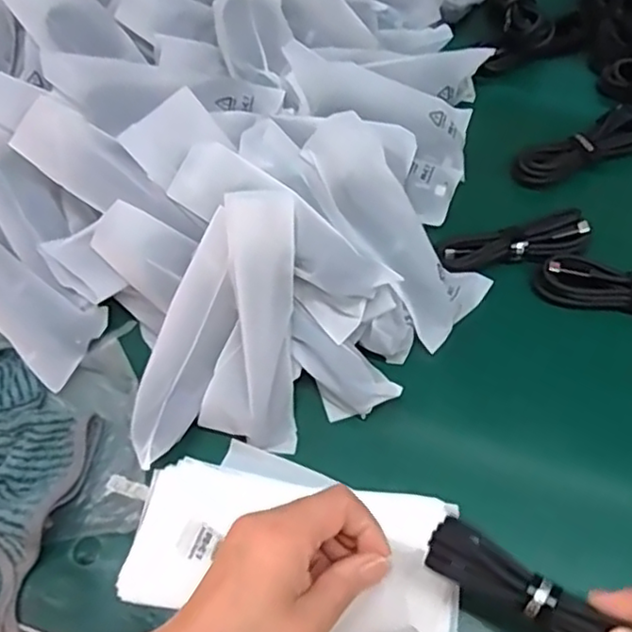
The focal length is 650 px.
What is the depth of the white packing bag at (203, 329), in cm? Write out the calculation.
Edge pixels: (262, 191), (264, 448)
Actual span ≈ 14.8 cm
Span in the image = √((264 − 262)² + (448 − 191)²) = 257 px
Depth = focal length × actual span ÷ span in the image = 650 × 14.8 ÷ 257 = 37.4 cm
